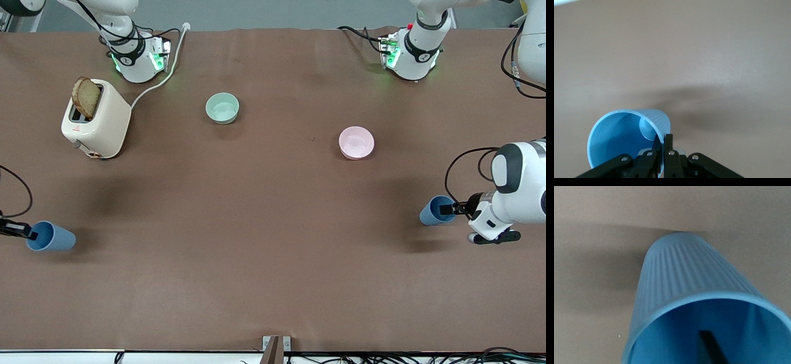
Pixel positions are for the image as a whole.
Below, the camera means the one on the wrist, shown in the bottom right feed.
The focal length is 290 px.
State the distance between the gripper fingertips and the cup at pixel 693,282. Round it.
Around 6 centimetres
